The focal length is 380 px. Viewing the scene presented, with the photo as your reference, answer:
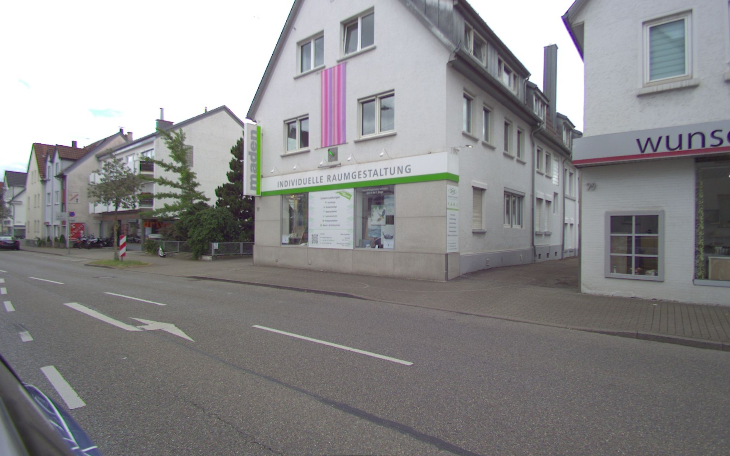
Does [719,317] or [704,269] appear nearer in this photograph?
[719,317]

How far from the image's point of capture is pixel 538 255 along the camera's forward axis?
1856 cm

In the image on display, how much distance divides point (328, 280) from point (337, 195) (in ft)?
11.2

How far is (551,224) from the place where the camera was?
21.1 metres

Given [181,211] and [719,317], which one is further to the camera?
[181,211]

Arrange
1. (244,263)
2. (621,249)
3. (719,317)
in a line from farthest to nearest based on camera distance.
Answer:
(244,263) > (621,249) > (719,317)

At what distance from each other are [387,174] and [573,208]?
19.0 meters

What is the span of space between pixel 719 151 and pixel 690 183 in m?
0.80

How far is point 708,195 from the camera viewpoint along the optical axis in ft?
25.4

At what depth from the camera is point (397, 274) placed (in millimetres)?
12309

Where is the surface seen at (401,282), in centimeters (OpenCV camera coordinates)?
(125, 162, 1123)

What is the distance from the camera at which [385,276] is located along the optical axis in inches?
496

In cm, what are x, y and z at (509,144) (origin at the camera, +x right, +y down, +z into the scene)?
(642, -343, 1620)

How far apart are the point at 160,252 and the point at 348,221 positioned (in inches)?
611

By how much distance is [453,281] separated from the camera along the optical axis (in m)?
11.2

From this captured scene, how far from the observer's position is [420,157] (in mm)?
11868

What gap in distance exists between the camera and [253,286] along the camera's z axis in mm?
11703

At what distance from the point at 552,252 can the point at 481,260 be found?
33.3 ft

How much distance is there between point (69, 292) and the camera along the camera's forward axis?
993cm

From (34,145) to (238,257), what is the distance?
43.2 metres

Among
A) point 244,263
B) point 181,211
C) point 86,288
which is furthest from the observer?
point 181,211

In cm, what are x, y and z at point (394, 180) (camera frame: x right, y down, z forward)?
(115, -149, 1248)

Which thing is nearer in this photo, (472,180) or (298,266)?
(472,180)
